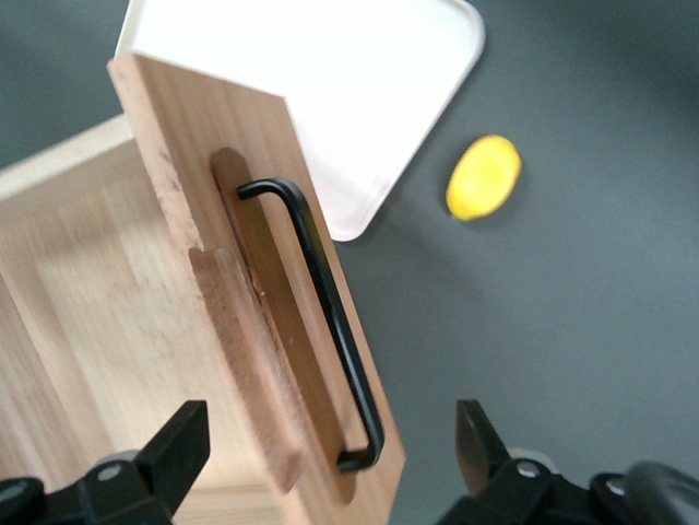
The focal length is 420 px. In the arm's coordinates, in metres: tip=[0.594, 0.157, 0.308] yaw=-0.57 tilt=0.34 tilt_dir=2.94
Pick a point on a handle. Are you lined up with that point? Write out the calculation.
Handle: pixel (336, 317)
Spot straight below the gripper: (442, 239)
Gap right in the picture ≈ -0.015 m
Gap up in the picture ≈ 0.014 m (as if seen from straight overhead; perspective puts the point's pixel below the landing spot)
Picture right, in the arm's axes = (cos(yaw), sin(yaw)) = (cos(-0.57), sin(-0.57)) = (0.842, -0.540)
Picture up, in the arm's axes = (-sin(yaw), cos(yaw)) = (0.540, 0.842)
Move = gap right × picture right + gap up × picture up = -0.015 × (0.842, -0.540) + 0.014 × (0.540, 0.842) = (-0.005, 0.020) m
Target = tip + move = (0.594, 0.157) + (-0.005, 0.020) = (0.589, 0.177) m
Distance to move = √((-0.005)² + 0.020²) = 0.021 m
Lined up (within 0.02 m)? 0.021 ≥ 0.02, so no
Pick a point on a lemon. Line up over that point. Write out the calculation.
Lemon: pixel (483, 176)
Spot straight below the gripper: (442, 239)
Gap right in the picture ≈ 0.040 m
Gap up in the picture ≈ 0.069 m
Picture right, in the arm's axes = (cos(yaw), sin(yaw)) = (cos(-0.57), sin(-0.57)) = (0.842, -0.540)
Picture up, in the arm's axes = (-sin(yaw), cos(yaw)) = (0.540, 0.842)
Move = gap right × picture right + gap up × picture up = 0.040 × (0.842, -0.540) + 0.069 × (0.540, 0.842) = (0.071, 0.036) m
Target = tip + move = (0.594, 0.157) + (0.071, 0.036) = (0.665, 0.193) m
Distance to move = √(0.071² + 0.036²) = 0.080 m
Lined up before moving (within 0.02 m)? 0.080 ≥ 0.02, so no
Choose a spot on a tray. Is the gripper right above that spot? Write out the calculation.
Tray: pixel (328, 77)
Spot straight below the gripper: (442, 239)
Gap right in the picture ≈ -0.124 m
Gap up in the picture ≈ 0.171 m
Picture right, in the arm's axes = (cos(yaw), sin(yaw)) = (cos(-0.57), sin(-0.57)) = (0.842, -0.540)
Picture up, in the arm's axes = (-sin(yaw), cos(yaw)) = (0.540, 0.842)
Move = gap right × picture right + gap up × picture up = -0.124 × (0.842, -0.540) + 0.171 × (0.540, 0.842) = (-0.012, 0.211) m
Target = tip + move = (0.594, 0.157) + (-0.012, 0.211) = (0.582, 0.368) m
Distance to move = √((-0.012)² + 0.211²) = 0.211 m
Lined up (within 0.02 m)? 0.211 ≥ 0.02, so no
